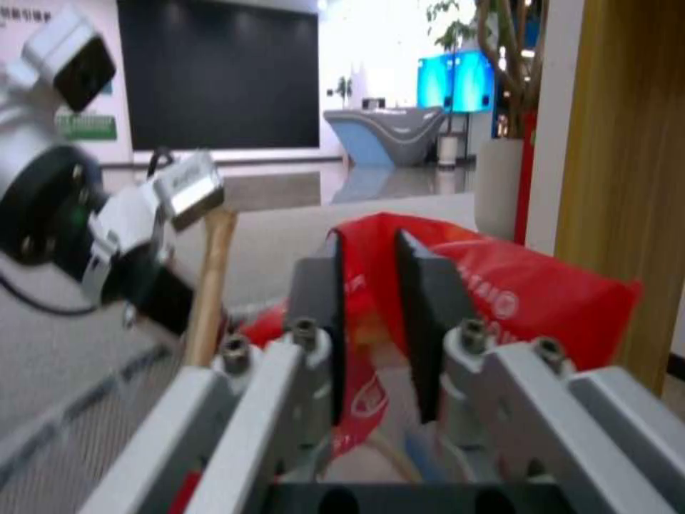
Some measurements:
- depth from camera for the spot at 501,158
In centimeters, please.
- 169.7 cm
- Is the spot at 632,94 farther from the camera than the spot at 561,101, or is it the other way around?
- the spot at 561,101
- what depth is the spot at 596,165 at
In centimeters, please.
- 51.5 cm
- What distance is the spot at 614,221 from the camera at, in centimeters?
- 56.2 cm
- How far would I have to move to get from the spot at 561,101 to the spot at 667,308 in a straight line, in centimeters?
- 67.6 cm
